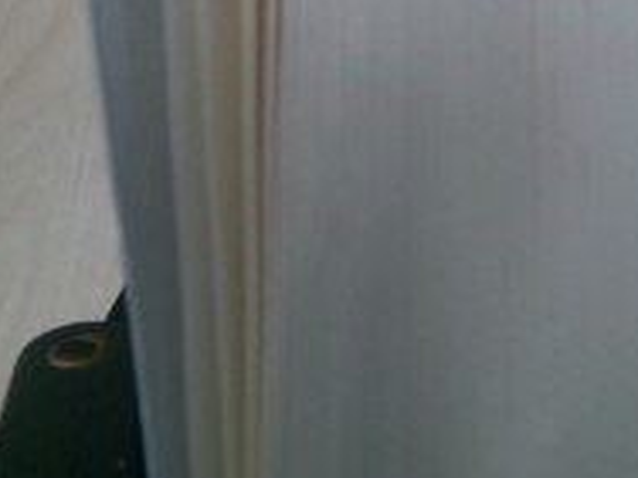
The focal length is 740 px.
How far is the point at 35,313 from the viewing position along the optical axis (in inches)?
10.78

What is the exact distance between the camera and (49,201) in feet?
0.916

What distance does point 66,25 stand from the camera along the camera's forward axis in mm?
289

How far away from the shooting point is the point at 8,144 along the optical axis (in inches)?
11.09
